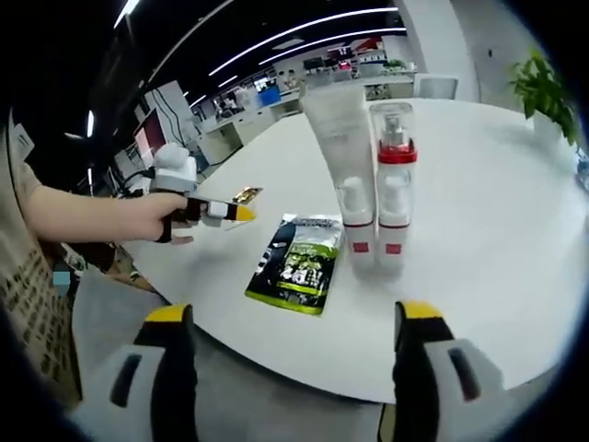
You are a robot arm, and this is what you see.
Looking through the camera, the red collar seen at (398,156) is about 141 millimetres away.
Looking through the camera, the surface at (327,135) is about 167 millimetres away.
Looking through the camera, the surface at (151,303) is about 266 millimetres away.
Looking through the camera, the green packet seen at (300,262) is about 253 millimetres away.
